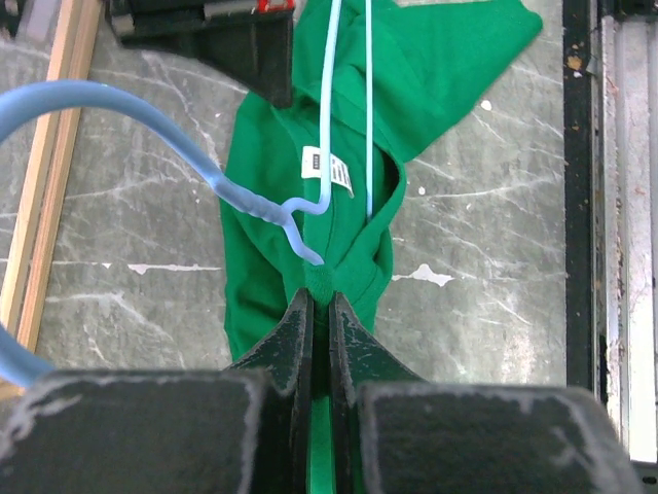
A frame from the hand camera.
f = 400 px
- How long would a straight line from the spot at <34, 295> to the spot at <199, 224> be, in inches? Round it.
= 7
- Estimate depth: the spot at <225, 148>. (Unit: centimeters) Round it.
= 42
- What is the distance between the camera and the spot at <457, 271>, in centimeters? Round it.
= 38
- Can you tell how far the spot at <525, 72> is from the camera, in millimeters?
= 394
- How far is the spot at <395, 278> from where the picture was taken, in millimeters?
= 386
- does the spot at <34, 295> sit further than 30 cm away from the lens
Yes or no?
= Yes.
